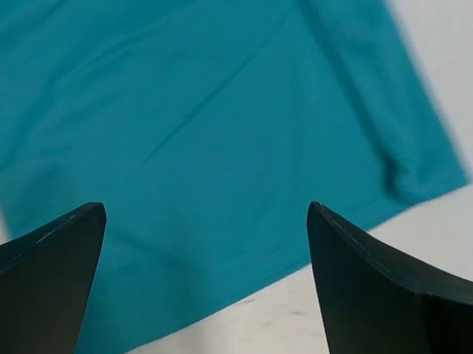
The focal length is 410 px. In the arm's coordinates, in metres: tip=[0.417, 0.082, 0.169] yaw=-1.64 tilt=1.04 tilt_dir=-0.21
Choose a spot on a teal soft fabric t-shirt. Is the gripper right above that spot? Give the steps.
Teal soft fabric t-shirt: pixel (202, 75)
Where the gripper would land: (164, 218)
Gap right in the picture: about 0.025 m
Gap up in the picture: about 0.110 m
Picture right, in the arm's axes = (cos(yaw), sin(yaw)) = (cos(-1.64), sin(-1.64)) = (-0.069, -0.998)
Picture up, in the arm's axes = (-sin(yaw), cos(yaw)) = (0.998, -0.069)
Move = gap right * picture right + gap up * picture up = 0.025 * (-0.069, -0.998) + 0.110 * (0.998, -0.069) = (0.108, -0.033) m
New position = tip + move = (0.417, 0.082) + (0.108, -0.033) = (0.525, 0.049) m
Length of the move = sqrt(0.108^2 + (-0.033)^2) = 0.113 m
Lined up (within 0.02 m)? 0.113 >= 0.02, so no
